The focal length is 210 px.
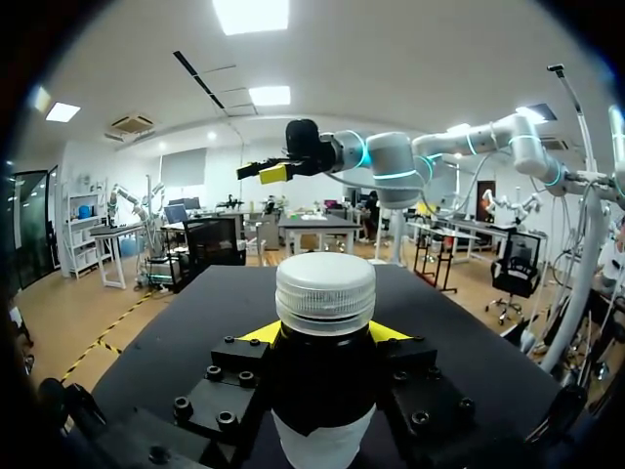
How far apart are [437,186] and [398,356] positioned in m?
5.415

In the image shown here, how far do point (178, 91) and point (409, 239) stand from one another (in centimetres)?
521.4

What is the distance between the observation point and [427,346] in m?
0.072

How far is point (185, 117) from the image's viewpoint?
2639 millimetres

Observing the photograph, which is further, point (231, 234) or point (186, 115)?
point (186, 115)

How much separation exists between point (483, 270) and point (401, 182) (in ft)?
12.936

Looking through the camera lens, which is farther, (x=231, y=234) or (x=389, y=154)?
(x=231, y=234)

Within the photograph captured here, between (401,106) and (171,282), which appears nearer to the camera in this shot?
(171,282)

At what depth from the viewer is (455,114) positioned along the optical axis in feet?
7.529

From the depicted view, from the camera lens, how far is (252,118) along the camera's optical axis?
9.874 ft

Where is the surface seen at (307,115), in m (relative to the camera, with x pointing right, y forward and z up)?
(-0.227, 3.101, 2.172)

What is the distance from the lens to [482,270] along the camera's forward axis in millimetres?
2980

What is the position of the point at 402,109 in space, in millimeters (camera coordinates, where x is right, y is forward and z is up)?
(1299, 2592, 2073)

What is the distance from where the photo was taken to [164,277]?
203.6 cm

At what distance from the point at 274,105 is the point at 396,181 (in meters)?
3.183

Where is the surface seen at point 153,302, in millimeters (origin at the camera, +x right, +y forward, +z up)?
(-1892, 1715, -692)

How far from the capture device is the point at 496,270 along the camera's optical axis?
1689 mm

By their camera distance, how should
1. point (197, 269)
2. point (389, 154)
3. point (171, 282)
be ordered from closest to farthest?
point (389, 154)
point (197, 269)
point (171, 282)

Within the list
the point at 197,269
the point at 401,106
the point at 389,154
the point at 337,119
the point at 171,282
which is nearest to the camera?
the point at 389,154

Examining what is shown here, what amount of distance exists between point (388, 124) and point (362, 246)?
2.462 m

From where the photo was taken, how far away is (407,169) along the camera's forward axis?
397 millimetres

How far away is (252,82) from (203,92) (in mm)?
753

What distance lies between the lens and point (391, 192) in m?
0.418
